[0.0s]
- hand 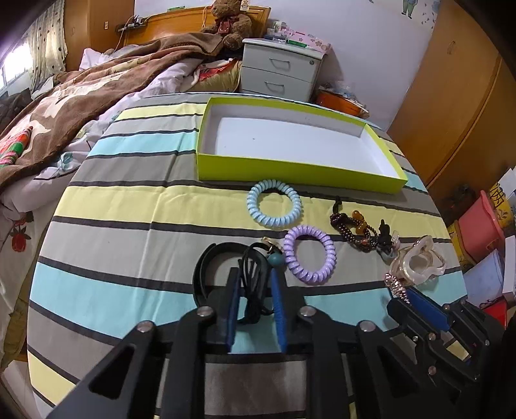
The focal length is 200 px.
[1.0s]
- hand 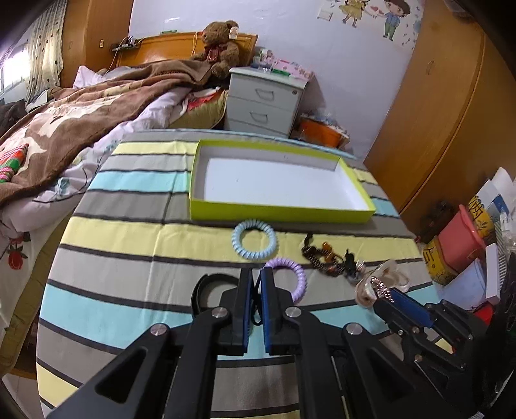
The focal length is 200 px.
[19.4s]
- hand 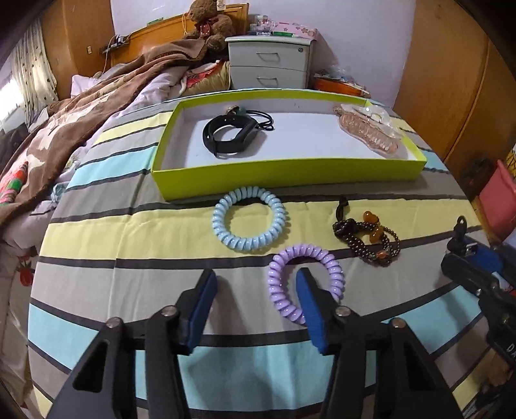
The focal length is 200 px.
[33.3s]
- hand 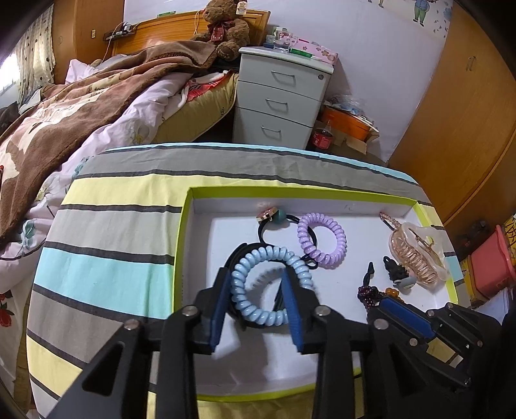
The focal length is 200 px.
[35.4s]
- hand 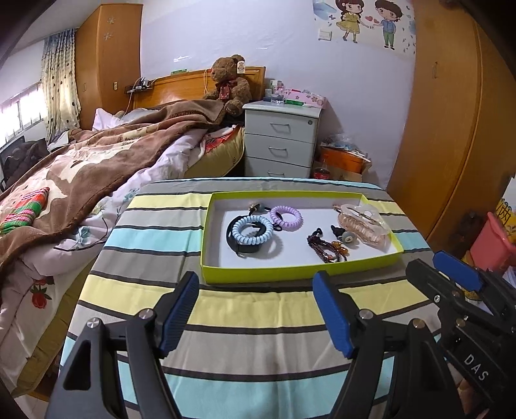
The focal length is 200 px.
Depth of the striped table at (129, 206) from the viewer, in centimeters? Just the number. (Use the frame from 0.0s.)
16.7
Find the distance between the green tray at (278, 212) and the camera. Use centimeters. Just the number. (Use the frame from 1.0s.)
24.2
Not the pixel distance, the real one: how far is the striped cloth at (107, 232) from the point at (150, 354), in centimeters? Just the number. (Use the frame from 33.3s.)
13.7
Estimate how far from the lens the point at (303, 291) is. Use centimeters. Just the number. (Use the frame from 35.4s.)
21.9
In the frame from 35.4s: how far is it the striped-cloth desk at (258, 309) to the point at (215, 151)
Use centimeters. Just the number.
84.9
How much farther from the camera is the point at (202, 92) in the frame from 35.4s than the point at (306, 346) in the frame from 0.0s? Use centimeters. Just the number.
126.4
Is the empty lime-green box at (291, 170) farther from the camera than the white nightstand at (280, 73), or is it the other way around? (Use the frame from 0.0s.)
white nightstand
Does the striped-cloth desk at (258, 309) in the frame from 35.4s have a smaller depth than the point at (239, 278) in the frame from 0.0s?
No
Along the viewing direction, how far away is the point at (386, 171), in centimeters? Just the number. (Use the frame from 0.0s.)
25.6
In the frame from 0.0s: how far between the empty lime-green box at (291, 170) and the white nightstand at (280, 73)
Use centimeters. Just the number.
90.9
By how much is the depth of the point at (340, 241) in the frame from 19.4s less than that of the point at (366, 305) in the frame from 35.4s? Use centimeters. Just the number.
6.2
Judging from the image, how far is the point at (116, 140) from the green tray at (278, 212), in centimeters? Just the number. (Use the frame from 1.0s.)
50.6
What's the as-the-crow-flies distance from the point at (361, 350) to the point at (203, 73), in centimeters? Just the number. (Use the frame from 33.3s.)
98.3
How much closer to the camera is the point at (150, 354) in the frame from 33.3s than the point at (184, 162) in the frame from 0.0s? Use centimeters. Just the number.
14.4
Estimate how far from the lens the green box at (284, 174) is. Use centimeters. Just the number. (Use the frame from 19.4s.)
14.9
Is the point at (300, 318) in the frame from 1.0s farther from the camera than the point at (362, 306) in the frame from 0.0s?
No
